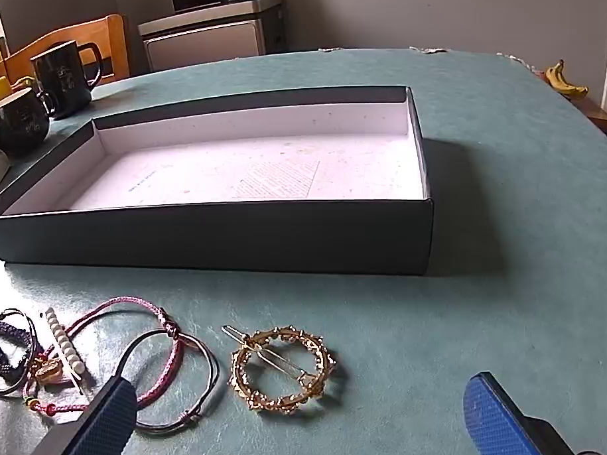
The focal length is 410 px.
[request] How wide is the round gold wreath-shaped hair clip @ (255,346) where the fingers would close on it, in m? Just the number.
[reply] 0.040
